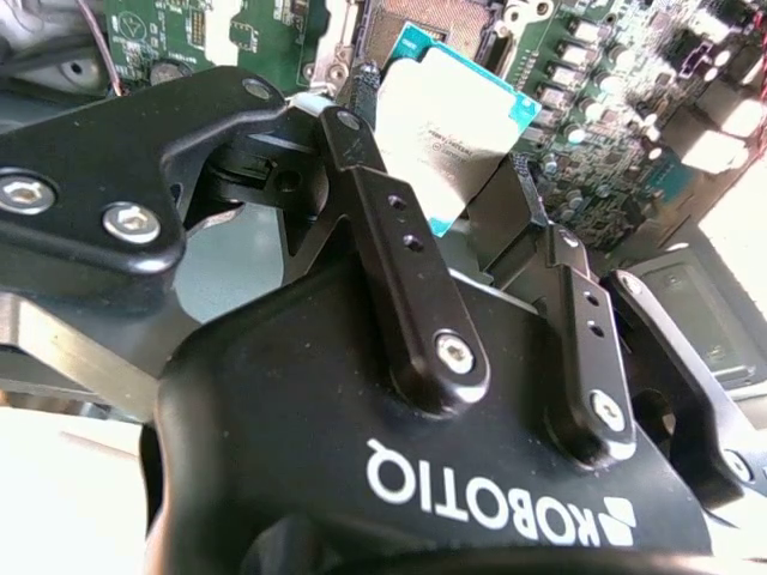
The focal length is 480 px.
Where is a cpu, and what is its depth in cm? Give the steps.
Pixel: (451, 114)
Edges: (376, 95), (491, 172)
Size in pixels = √((491 - 376)² + (172 - 95)²) = 138 px
Real size ≈ 4.0 cm
Depth = focal length · real size / size in pixels = 480 · 4.0 / 138 = 13.9 cm
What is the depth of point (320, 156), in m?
0.098
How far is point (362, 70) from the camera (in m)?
0.123
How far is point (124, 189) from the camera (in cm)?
6.2
